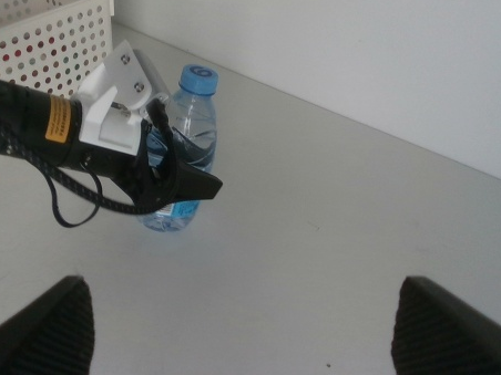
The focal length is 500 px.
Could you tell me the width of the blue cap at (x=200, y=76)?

3.2 centimeters

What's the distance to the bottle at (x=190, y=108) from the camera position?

43.4 centimeters

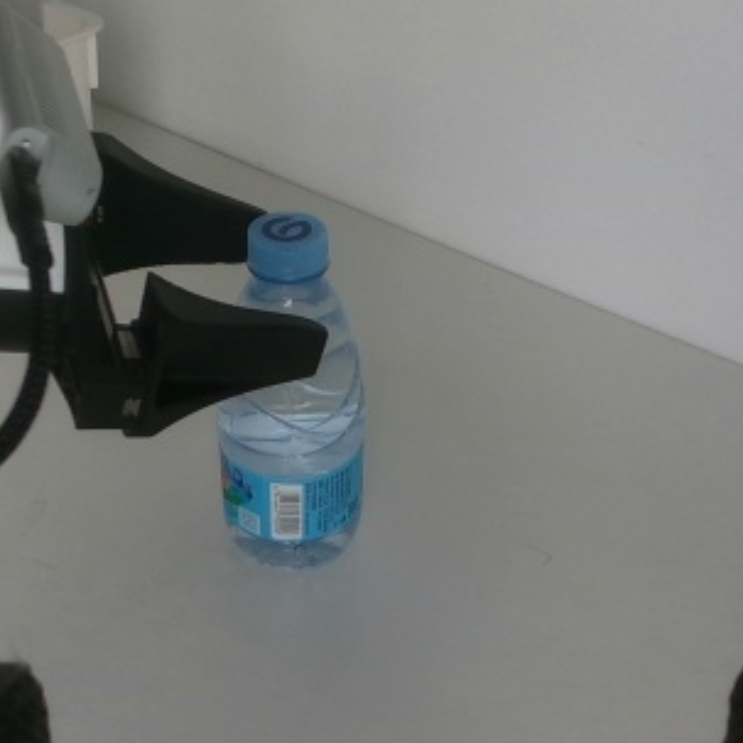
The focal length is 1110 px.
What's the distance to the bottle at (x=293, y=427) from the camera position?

45.8 centimeters

